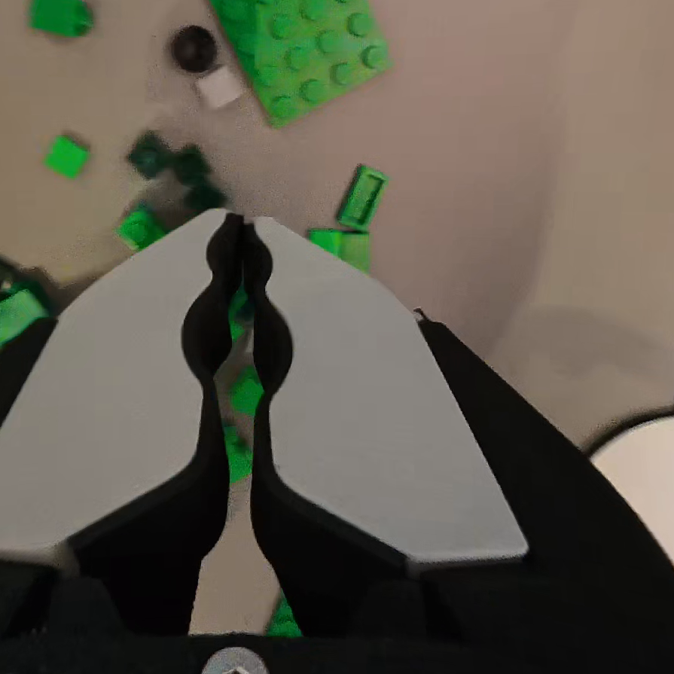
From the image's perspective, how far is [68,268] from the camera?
152 millimetres

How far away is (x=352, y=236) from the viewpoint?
0.16 meters

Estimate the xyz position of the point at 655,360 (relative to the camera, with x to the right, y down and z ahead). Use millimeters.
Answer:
(92, 5, 201)

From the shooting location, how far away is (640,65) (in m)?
0.16

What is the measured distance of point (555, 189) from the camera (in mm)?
168

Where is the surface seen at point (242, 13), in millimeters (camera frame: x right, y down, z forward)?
(-21, -74, 127)

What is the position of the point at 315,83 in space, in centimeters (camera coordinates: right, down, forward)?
(-0.6, -6.1, 13.8)

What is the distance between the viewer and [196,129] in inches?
5.58

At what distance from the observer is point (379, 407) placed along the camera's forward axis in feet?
0.28

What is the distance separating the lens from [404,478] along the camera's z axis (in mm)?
76

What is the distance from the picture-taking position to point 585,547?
0.07 m

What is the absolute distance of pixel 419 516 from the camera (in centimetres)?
7.2
